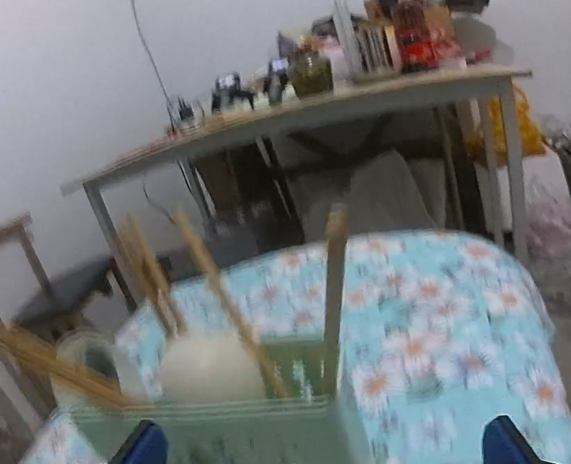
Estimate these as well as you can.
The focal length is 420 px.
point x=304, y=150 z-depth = 200.3cm
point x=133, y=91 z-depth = 217.7cm
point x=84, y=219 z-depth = 177.4cm
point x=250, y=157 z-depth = 197.9cm
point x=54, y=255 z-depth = 158.8cm
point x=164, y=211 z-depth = 228.4cm
